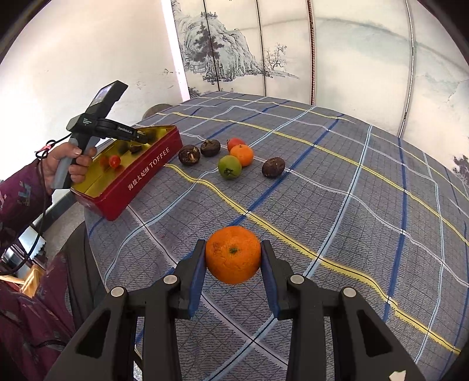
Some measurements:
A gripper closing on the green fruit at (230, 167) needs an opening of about 3 cm.
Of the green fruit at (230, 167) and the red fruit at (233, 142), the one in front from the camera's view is the green fruit.
